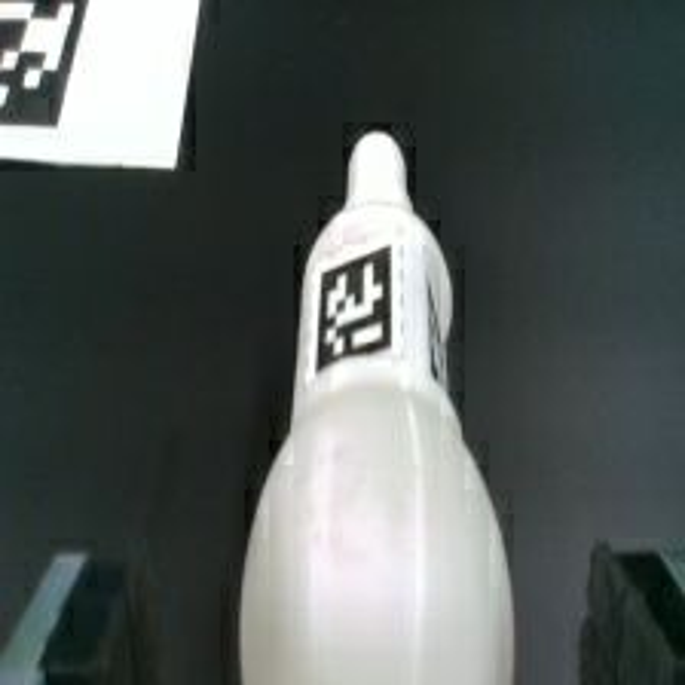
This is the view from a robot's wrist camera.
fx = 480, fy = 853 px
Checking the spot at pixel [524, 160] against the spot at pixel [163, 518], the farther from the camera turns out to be the spot at pixel [524, 160].
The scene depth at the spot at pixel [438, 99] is 205 millimeters.
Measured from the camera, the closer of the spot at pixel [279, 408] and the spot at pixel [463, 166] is the spot at pixel [279, 408].
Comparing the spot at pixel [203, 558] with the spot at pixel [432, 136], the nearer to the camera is the spot at pixel [203, 558].
